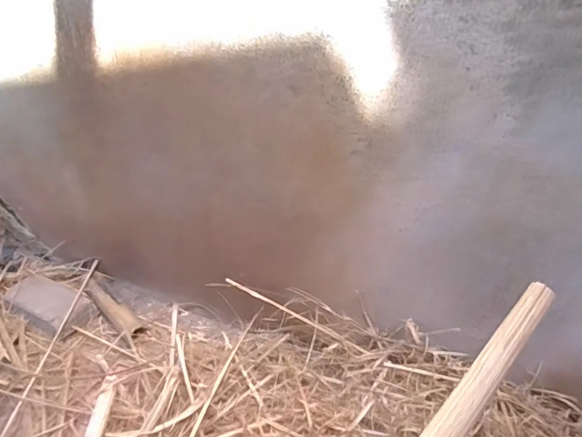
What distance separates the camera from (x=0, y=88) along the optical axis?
0.920 m

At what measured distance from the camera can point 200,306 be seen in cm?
111.5

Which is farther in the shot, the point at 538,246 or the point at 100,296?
the point at 100,296

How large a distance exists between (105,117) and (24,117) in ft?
0.712

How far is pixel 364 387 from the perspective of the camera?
0.869 metres

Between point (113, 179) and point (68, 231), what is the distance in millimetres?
288

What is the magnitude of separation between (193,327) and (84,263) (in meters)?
0.356

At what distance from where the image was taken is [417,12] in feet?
1.894

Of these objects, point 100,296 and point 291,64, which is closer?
point 291,64

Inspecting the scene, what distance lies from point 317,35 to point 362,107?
4.86 inches

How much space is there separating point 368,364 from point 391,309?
12.1cm

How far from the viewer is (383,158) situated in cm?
72.2

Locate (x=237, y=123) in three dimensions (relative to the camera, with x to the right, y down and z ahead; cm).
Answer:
(-9.7, -17.2, 80.4)

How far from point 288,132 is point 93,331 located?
70.2cm

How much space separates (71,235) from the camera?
1.182m

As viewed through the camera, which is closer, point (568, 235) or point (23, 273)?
point (568, 235)

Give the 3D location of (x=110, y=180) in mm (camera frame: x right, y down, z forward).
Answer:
(-417, -88, 1013)

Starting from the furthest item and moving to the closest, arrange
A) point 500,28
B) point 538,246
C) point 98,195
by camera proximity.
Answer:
1. point 98,195
2. point 538,246
3. point 500,28

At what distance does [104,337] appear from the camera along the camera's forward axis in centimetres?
106.0

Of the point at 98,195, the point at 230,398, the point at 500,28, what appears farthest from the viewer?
the point at 98,195

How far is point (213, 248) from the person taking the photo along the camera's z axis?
3.363 feet

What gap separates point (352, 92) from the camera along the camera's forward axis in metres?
0.672

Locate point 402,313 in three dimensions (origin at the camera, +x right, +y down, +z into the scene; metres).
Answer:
(0.212, 0.181, 0.870)
